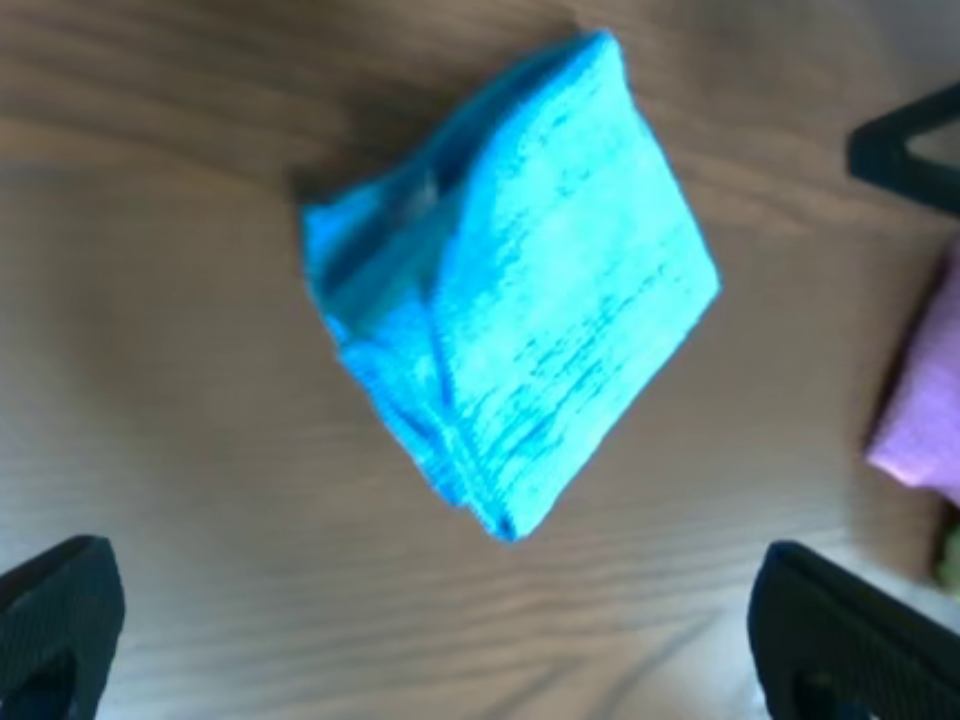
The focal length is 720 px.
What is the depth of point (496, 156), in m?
0.228
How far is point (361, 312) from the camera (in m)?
0.222
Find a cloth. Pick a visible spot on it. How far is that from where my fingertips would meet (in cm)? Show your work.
Where the fingertips would meet: pixel (422, 576), depth ≈ 9.5 cm
Cloth: pixel (510, 272), depth ≈ 23.2 cm
Forward = object depth − fingertip depth = 23.2 − 9.5 = 13.7 cm
Right of the fingertips ≈ 2.6 cm
Down from the fingertips ≈ -4.9 cm
Total distance = √(forward² + right² + down²) = √(13.7² + 2.6² + (-4.9)²) = 14.8 cm
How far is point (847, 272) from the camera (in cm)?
38.7
